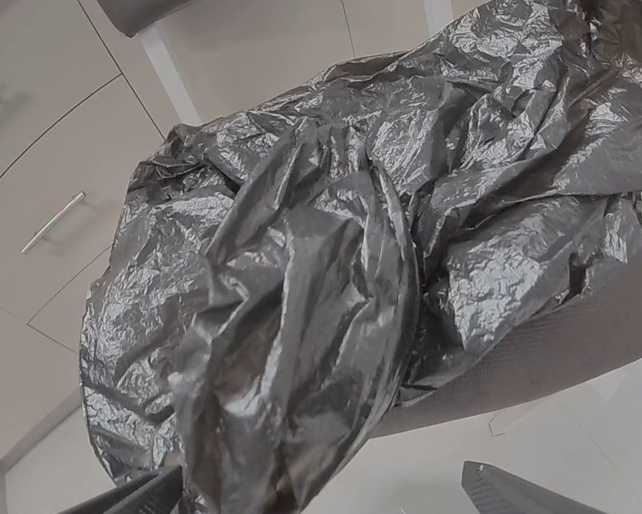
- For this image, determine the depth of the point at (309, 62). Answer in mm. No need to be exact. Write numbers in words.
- four hundred ninety-three millimetres
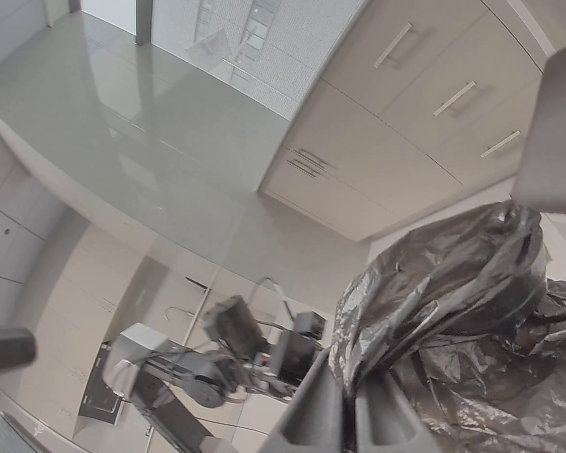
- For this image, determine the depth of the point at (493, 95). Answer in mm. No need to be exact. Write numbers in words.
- four hundred sixty-one millimetres
